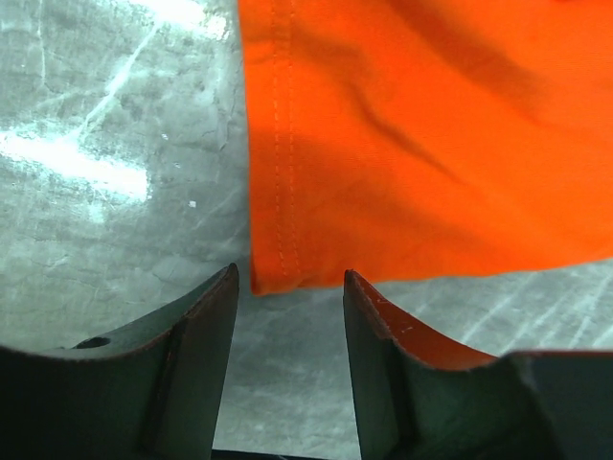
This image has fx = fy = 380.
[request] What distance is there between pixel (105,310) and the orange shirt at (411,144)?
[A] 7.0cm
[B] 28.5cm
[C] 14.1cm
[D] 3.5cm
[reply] [C]
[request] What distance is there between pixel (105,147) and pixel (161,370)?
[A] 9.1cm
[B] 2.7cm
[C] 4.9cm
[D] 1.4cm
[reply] [A]
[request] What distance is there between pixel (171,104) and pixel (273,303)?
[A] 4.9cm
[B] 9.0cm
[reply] [B]
